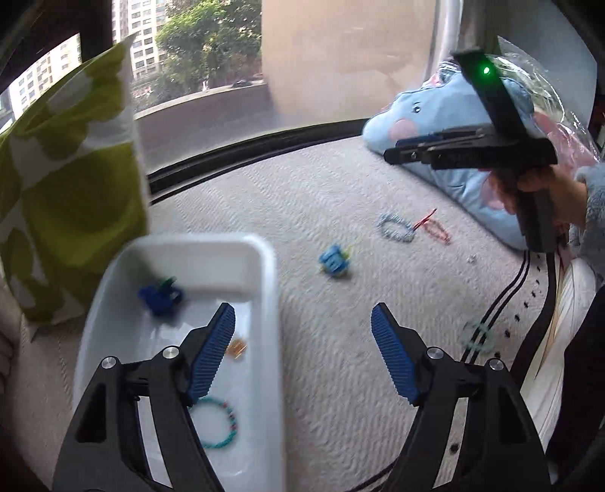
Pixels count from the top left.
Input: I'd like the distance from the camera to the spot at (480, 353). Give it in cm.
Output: 22.0
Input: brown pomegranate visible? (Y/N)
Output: N
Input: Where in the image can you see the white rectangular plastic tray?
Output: (270, 288)
